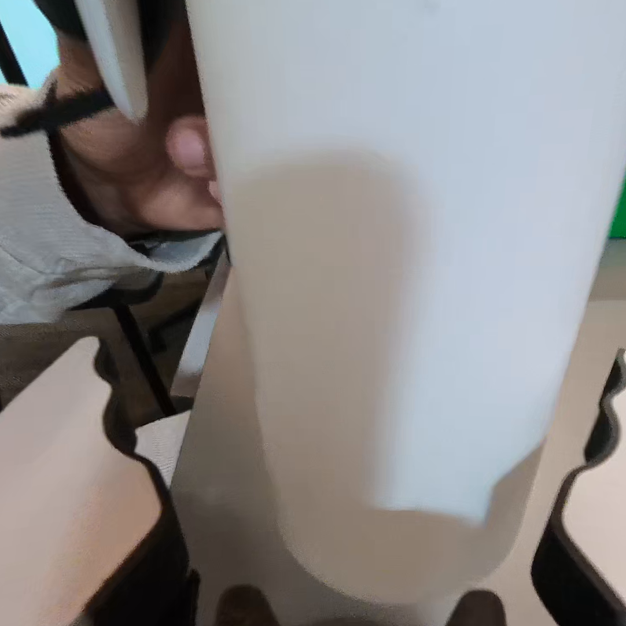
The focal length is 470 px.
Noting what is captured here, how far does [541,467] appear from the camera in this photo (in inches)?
7.89

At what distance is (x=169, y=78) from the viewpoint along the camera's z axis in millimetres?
153

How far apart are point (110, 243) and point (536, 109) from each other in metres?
0.196

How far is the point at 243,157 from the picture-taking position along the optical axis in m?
0.072

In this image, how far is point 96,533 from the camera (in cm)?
7.0

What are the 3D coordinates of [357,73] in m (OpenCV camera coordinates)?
(0.006, -0.029, 0.058)

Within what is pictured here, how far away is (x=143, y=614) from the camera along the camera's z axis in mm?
67

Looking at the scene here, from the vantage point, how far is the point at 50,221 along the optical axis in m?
0.214

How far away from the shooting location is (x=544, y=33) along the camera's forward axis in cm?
5.5

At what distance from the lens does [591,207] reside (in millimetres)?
68

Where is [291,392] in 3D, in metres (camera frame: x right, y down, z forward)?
(-0.003, 0.015, 0.088)

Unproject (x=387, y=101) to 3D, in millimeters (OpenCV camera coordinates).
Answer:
(10, -26, 59)

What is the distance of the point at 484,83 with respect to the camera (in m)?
0.057
